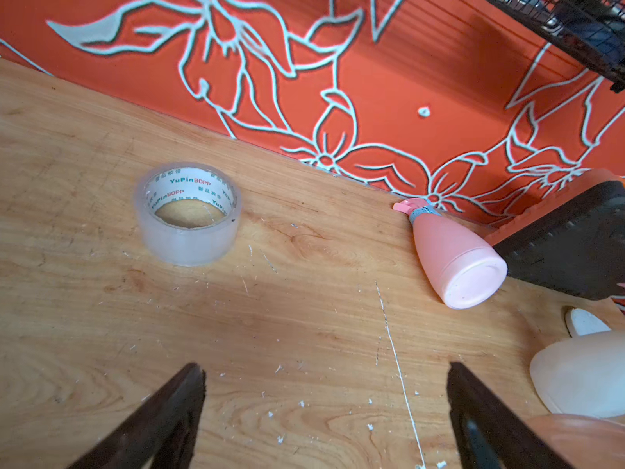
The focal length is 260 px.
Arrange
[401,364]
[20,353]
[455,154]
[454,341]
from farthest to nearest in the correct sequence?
[455,154] > [454,341] > [401,364] > [20,353]

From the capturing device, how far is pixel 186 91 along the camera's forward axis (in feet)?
1.273

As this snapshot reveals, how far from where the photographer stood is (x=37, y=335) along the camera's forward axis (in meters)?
0.199

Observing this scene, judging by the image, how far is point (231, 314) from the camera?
24.9cm

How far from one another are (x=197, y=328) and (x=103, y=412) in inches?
2.81

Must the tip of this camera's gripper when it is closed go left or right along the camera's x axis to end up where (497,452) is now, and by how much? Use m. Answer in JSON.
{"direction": "right", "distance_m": 0.042}

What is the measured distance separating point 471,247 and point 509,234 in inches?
5.61

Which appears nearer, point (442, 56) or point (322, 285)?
point (322, 285)

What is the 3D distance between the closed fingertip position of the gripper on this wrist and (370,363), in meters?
0.188

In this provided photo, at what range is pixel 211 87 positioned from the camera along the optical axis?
38.4 centimetres

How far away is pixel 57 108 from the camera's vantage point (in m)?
0.330

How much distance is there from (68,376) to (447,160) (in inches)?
20.81

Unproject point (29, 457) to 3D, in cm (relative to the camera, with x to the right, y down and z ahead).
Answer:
(-16.3, 12.0, 16.5)

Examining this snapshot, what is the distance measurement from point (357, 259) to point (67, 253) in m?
0.289

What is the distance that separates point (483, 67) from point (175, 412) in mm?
474

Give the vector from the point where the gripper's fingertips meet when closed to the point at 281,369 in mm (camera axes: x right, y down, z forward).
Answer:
(-32, 62, 137)

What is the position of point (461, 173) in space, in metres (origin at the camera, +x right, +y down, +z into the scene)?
(0.278, -0.106, 0.469)

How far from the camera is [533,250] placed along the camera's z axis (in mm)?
359

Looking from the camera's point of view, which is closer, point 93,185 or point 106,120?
point 93,185

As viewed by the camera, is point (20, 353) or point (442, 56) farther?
point (442, 56)

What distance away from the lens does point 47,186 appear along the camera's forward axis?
267 millimetres

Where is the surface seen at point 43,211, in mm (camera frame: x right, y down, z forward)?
(-243, -20, 252)

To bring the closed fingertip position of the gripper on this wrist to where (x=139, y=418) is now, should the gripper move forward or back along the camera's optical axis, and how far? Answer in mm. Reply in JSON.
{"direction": "back", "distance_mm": 24}

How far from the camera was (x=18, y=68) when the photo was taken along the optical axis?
0.345m

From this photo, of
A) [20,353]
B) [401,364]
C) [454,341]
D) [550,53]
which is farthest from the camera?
[550,53]

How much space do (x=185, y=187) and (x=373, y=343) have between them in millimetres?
257

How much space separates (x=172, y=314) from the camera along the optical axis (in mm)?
234
